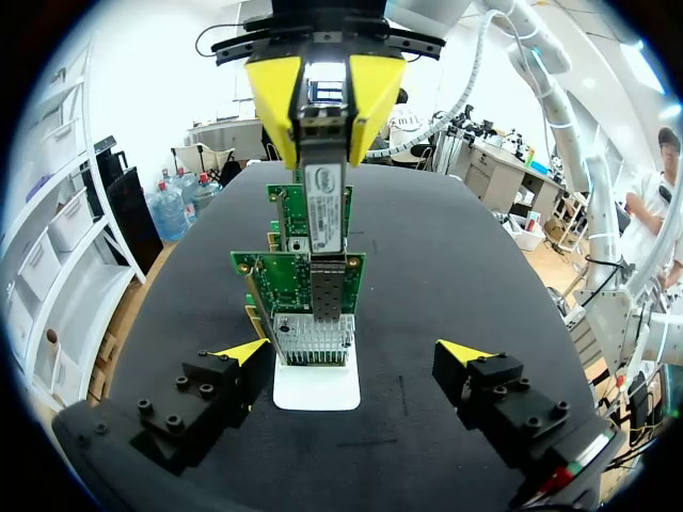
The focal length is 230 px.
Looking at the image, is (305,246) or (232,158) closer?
(305,246)

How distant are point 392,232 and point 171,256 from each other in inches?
15.31

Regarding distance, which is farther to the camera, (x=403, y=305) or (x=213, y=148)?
(x=213, y=148)

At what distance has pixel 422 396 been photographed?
0.185 m

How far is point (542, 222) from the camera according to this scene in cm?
179.9

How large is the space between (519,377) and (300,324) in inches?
4.72

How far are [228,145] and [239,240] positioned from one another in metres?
3.200

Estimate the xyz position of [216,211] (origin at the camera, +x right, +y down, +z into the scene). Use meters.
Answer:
(-0.280, -0.101, 0.394)

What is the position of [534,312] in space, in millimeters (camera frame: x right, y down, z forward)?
(299, 84, 273)

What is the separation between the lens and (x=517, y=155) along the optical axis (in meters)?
2.096

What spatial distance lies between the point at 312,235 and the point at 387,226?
1.085 ft

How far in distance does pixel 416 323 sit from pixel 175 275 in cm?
34.6

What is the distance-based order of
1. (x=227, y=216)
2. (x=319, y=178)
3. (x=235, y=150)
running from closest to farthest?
(x=319, y=178) < (x=227, y=216) < (x=235, y=150)

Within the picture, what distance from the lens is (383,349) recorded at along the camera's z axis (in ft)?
0.736

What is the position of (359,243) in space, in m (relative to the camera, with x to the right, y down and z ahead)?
(0.011, -0.027, 0.353)

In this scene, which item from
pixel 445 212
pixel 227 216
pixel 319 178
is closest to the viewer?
pixel 319 178

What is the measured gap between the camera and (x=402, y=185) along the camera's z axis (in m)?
0.551

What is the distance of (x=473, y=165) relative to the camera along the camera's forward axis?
1.763m

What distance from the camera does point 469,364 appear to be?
7.5cm

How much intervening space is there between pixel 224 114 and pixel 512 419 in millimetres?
2948

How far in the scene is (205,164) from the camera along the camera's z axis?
159.2cm

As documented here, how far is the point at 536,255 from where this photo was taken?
5.638 ft

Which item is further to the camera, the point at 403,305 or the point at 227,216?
the point at 227,216
